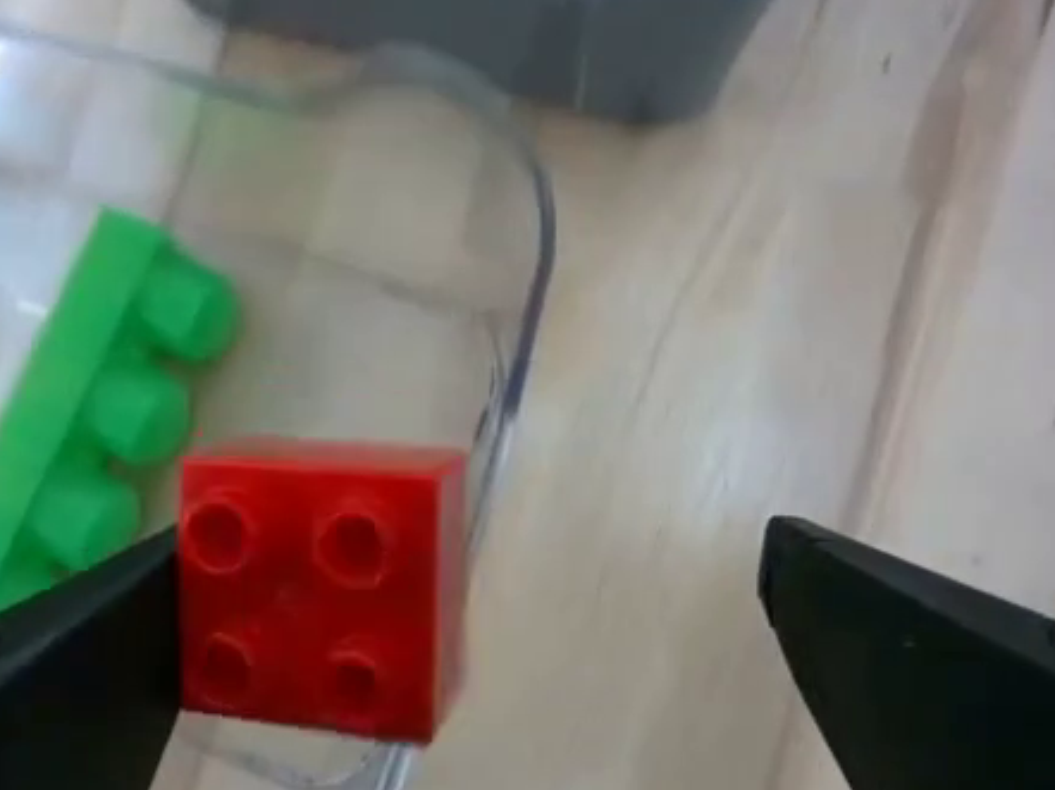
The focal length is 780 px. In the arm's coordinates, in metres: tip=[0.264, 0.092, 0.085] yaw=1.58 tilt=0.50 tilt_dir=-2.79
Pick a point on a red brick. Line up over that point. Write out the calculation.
Red brick: pixel (321, 590)
Where the gripper would land: (490, 550)
Offset right in the image ≈ -0.017 m
Offset up in the image ≈ -0.003 m
Image right, in the arm's axes = (cos(yaw), sin(yaw)) = (cos(1.58), sin(1.58)) = (-0.009, 1.000)
Image up, in the arm's axes = (-sin(yaw), cos(yaw)) = (-1.000, -0.009)
Move = offset right * image right + offset up * image up = -0.017 * (-0.009, 1.000) + (-0.003) * (-1.000, -0.009) = (0.003, -0.017) m
Target = tip + move = (0.264, 0.092) + (0.003, -0.017) = (0.267, 0.075) m
Distance to move = sqrt(0.003^2 + (-0.017)^2) = 0.017 m
Lined up before the move (within 0.02 m)? 0.017 < 0.02, so yes
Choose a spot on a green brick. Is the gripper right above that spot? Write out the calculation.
Green brick: pixel (75, 421)
Where the gripper would land: (490, 550)
Offset right in the image ≈ -0.113 m
Offset up in the image ≈ 0.028 m
Image right, in the arm's axes = (cos(yaw), sin(yaw)) = (cos(1.58), sin(1.58)) = (-0.009, 1.000)
Image up, in the arm's axes = (-sin(yaw), cos(yaw)) = (-1.000, -0.009)
Move = offset right * image right + offset up * image up = -0.113 * (-0.009, 1.000) + 0.028 * (-1.000, -0.009) = (-0.027, -0.113) m
Target = tip + move = (0.264, 0.092) + (-0.027, -0.113) = (0.237, -0.021) m
Distance to move = sqrt((-0.027)^2 + (-0.113)^2) = 0.116 m
Lined up (within 0.02 m)? 0.116 >= 0.02, so no
